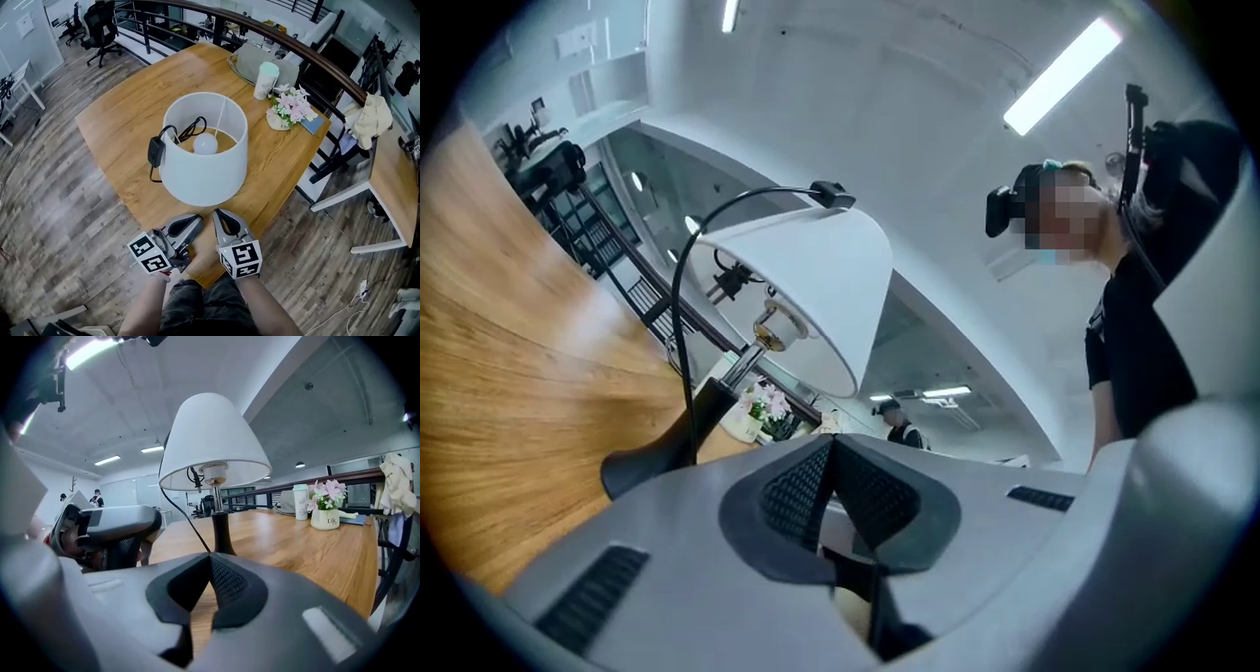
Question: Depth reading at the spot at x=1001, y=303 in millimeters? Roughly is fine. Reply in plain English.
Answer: The camera sees the spot at x=1001, y=303 at a depth of 1937 millimeters.

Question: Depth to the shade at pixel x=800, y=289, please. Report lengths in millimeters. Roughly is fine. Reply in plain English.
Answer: From the lens, the shade at pixel x=800, y=289 is about 107 millimeters away.

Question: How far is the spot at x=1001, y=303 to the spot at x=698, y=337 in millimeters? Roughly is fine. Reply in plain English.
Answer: The straight-line distance between the spot at x=1001, y=303 and the spot at x=698, y=337 is 2804 millimeters.

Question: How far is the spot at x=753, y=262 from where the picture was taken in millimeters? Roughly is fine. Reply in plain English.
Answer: The camera is separated from the spot at x=753, y=262 by 98 millimeters.

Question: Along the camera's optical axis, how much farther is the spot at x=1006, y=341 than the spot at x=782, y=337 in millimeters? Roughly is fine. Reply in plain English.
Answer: The depth gap between the spot at x=782, y=337 and the farther spot at x=1006, y=341 is 1792 millimeters.

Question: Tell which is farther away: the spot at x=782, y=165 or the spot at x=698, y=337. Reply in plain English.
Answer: Of the two, the spot at x=782, y=165 and the spot at x=698, y=337, the farther is the spot at x=782, y=165.

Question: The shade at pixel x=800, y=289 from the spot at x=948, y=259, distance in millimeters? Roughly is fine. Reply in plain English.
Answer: The spot at x=948, y=259 lies at a distance from the shade at pixel x=800, y=289 of about 2341 millimeters.

